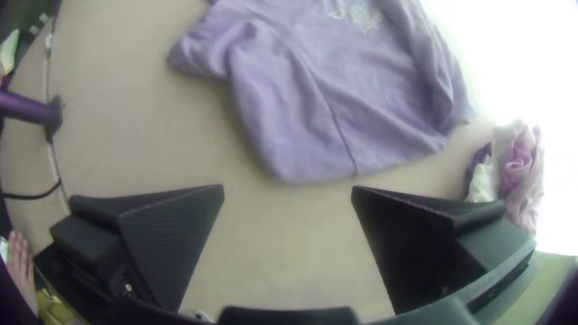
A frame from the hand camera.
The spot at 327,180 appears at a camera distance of 191 millimeters.
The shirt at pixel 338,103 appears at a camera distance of 188 millimeters.
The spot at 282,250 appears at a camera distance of 178 millimeters.
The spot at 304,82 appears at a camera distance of 177 millimeters.
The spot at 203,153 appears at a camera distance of 172 millimeters.
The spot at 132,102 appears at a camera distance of 161 millimeters.
